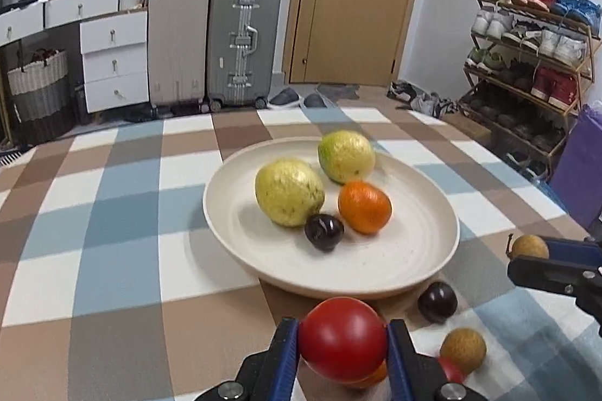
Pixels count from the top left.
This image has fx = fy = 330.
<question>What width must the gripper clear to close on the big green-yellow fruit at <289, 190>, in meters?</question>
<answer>0.053 meters</answer>
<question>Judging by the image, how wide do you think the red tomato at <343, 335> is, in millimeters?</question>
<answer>33 millimeters</answer>
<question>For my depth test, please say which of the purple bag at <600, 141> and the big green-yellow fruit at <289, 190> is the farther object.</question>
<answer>The purple bag</answer>
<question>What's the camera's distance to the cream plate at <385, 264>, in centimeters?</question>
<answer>26.7 centimeters</answer>
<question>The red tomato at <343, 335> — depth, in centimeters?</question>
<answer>11.5 centimeters</answer>
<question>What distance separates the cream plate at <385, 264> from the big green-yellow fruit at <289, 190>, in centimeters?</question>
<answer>9.6 centimeters</answer>
